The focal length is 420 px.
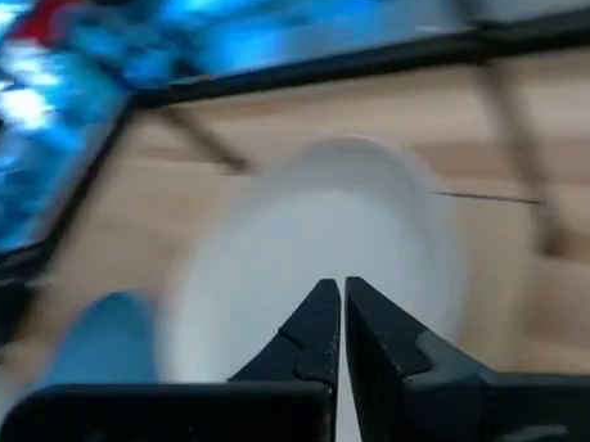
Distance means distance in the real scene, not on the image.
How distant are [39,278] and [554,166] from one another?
65.8cm

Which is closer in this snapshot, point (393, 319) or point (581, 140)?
point (393, 319)

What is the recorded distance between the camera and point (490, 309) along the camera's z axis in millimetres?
226

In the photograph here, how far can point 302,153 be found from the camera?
0.906ft

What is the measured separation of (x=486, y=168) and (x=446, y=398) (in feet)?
0.836

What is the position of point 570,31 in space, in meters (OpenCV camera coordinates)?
(0.178, -0.123, 0.266)

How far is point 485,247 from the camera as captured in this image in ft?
0.803

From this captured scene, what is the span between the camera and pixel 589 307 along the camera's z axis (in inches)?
7.93

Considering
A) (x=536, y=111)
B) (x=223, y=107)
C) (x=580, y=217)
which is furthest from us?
(x=223, y=107)

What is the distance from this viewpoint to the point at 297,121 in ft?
1.384

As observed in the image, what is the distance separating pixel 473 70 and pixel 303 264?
0.654ft

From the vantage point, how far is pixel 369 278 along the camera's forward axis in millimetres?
226

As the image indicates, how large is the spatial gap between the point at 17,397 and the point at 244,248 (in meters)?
0.402

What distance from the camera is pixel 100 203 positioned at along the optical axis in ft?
2.069

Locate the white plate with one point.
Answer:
(318, 237)

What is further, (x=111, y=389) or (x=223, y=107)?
(x=223, y=107)

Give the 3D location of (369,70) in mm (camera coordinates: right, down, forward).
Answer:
(69, -139, 384)

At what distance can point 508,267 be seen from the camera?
0.232 m
